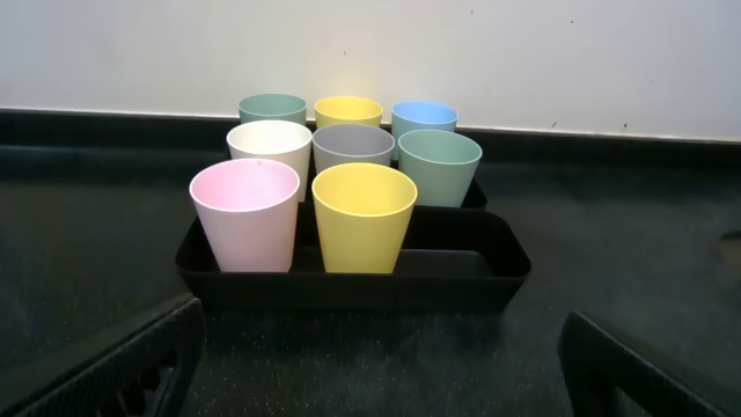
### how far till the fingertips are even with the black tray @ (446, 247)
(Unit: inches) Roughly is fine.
9in from the fingertips.

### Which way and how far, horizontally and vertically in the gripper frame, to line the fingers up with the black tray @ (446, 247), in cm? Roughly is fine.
Go 6cm to the right and 11cm down.

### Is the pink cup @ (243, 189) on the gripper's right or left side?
I'm going with left.

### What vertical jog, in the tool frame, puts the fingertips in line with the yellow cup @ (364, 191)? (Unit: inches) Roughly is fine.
Move the gripper 2in down.

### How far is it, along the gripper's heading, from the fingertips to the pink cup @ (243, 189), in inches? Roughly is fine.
Looks like 7in.

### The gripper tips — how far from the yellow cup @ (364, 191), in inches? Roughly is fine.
8in.

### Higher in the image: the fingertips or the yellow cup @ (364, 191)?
In the image, the yellow cup @ (364, 191) appears higher than the fingertips.

